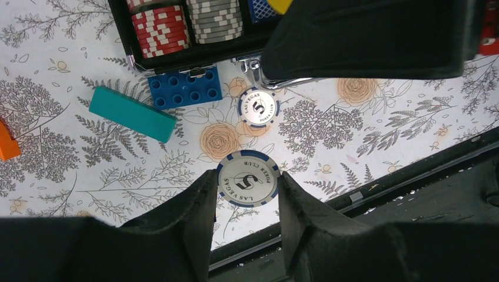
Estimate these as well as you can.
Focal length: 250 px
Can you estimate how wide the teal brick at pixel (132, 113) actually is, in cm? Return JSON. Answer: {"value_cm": 2.7}
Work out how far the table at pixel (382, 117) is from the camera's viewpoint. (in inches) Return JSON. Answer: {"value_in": 10.1}
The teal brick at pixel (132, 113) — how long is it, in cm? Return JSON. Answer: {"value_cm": 7.6}
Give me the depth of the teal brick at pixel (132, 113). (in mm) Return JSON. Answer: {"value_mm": 231}
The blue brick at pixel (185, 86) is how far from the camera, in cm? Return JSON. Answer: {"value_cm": 22.9}
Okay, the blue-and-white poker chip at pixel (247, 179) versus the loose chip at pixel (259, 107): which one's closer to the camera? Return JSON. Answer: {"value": "blue-and-white poker chip"}
